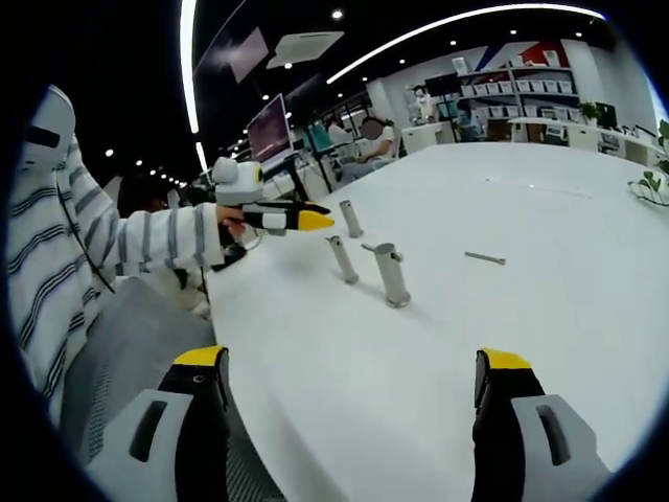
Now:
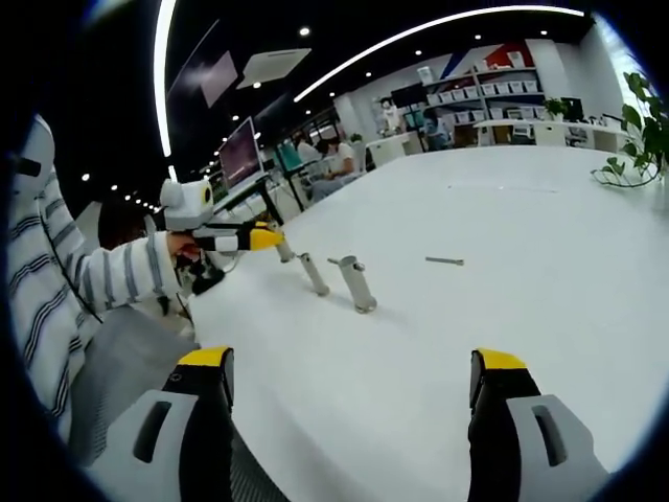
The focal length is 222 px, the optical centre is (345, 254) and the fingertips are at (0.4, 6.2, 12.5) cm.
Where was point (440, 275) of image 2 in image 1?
[480, 273]
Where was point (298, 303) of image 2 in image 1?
[324, 290]
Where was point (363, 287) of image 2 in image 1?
[398, 278]
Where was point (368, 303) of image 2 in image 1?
[401, 298]
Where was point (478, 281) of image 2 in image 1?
[514, 282]
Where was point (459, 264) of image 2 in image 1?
[500, 263]
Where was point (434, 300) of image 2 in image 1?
[472, 300]
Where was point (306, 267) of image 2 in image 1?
[336, 251]
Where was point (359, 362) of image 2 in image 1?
[386, 363]
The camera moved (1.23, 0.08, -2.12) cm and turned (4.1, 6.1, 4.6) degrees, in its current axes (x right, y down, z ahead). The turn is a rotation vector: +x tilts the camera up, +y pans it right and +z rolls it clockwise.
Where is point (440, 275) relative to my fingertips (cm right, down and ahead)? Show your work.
Same point in image 1: (480, 273)
Lens distortion: too large to triangulate
Estimated depth ≈ 24.5 cm
Right of the camera ≈ 11.3 cm
Down from the camera ≈ 2.5 cm
Offset = (right, down, depth) - fingertips = (11.3, 2.5, 24.5) - (0.4, 6.2, 12.5) = (10.9, -3.7, 12.0) cm
Between the fingers? no
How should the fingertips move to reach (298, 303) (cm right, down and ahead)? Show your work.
Same point in image 1: (324, 290)
Lens distortion: small
Without the rotation = (324, 290) rotated by (-4.1, -6.1, -4.6) degrees = (303, 310)
Parallax in y = 310 - 303 = 7 px, too small to triangulate
Estimated depth ≈ 30.3 cm
Right of the camera ≈ -6.6 cm
Down from the camera ≈ 7.0 cm
Offset = (right, down, depth) - fingertips = (-6.6, 7.0, 30.3) - (0.4, 6.2, 12.5) = (-7.0, 0.8, 17.8) cm
Between the fingers? no
